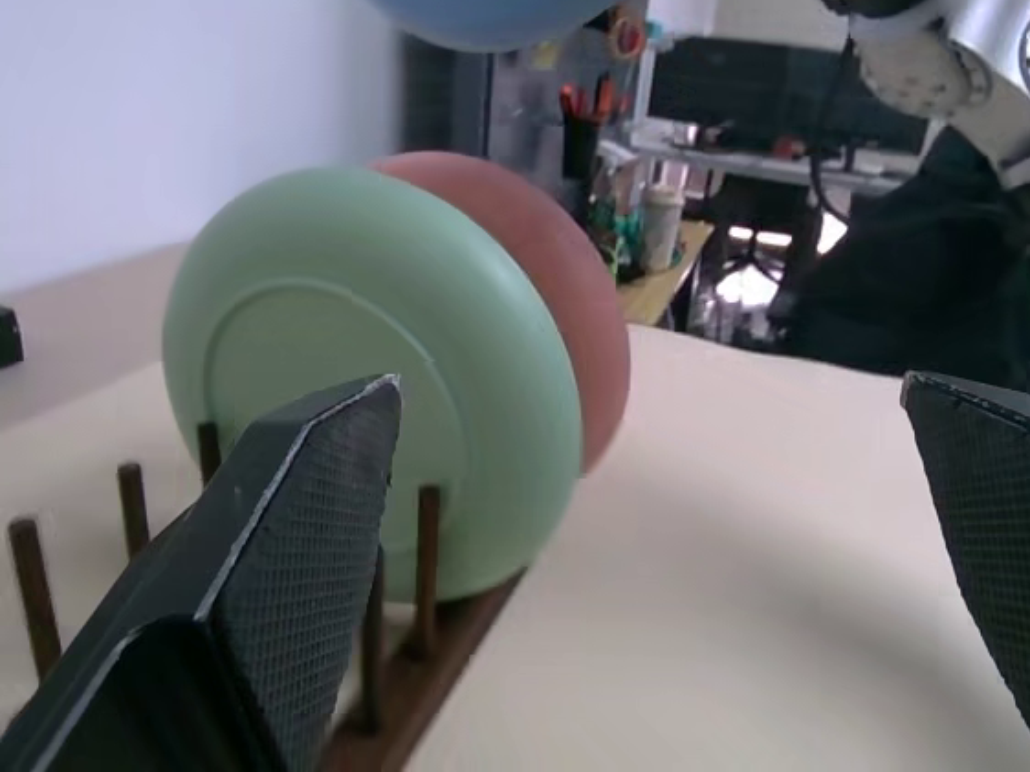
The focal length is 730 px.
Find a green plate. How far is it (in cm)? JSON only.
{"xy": [327, 277], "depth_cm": 23.6}
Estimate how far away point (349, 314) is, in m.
0.24
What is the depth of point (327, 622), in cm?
7.4
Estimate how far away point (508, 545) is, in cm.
26.6
